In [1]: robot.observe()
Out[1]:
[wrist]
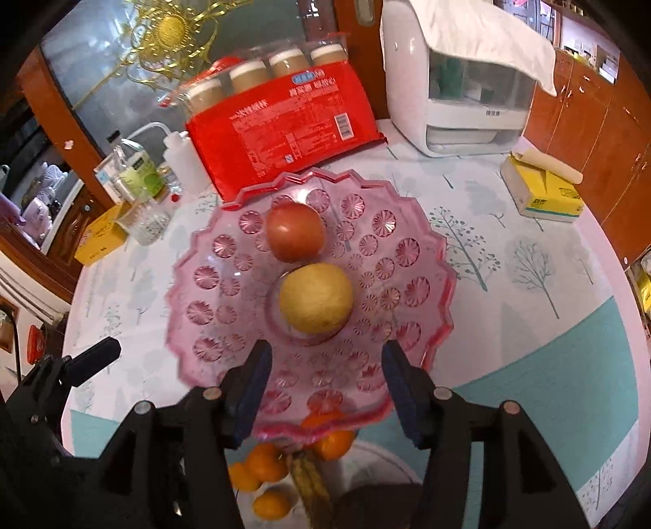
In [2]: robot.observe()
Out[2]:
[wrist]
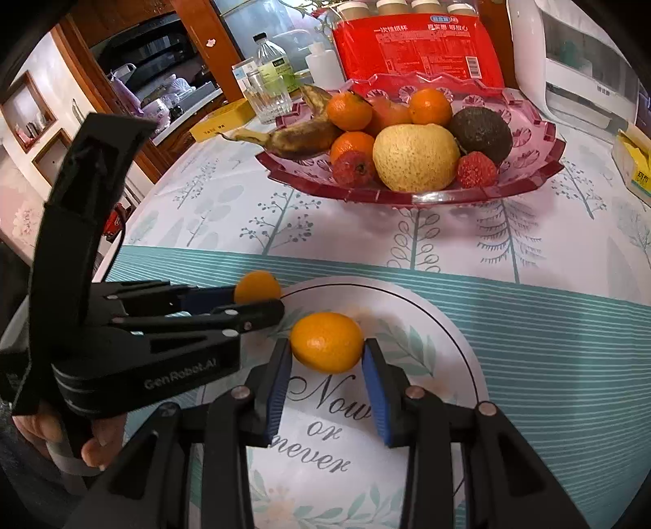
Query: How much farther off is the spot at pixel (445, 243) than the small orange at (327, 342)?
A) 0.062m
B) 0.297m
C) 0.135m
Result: A
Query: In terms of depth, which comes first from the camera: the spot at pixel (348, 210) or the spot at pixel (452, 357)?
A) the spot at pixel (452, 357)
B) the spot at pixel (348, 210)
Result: A
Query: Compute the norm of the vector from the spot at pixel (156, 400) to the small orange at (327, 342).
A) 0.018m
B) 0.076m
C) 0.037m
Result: B
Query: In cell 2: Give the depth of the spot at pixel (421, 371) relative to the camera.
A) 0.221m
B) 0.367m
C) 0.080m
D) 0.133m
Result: D
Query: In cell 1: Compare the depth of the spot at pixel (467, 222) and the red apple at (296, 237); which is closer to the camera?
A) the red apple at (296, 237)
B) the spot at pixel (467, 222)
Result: A
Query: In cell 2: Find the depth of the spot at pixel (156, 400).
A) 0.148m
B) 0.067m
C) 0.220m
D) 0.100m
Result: B
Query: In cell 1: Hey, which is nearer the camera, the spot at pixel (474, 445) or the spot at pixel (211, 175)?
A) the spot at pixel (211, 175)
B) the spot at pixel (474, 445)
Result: B
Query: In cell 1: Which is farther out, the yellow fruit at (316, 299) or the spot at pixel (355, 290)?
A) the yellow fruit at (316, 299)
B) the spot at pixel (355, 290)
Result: B
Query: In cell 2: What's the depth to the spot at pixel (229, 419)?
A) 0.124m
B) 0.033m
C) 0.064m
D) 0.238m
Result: C
